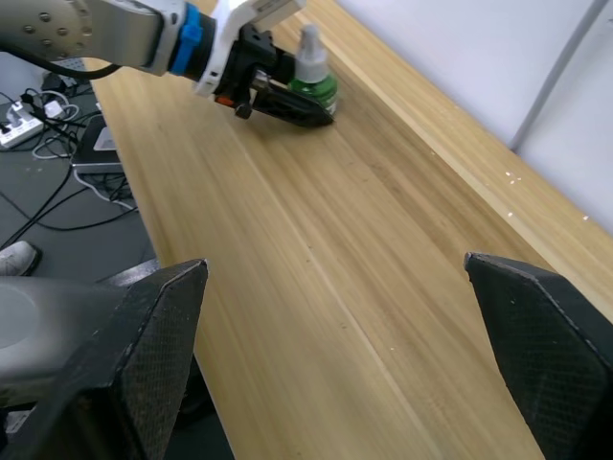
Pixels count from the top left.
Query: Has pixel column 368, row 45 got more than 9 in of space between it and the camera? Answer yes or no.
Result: Yes.
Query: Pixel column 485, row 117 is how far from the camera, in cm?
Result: About 32.3 cm.
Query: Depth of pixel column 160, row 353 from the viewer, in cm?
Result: About 7.0 cm.
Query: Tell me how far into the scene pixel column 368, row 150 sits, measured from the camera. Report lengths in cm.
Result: About 31.8 cm.
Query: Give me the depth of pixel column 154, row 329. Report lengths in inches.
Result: About 2.7 in.
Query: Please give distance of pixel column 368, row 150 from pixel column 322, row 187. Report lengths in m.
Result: About 0.055 m.
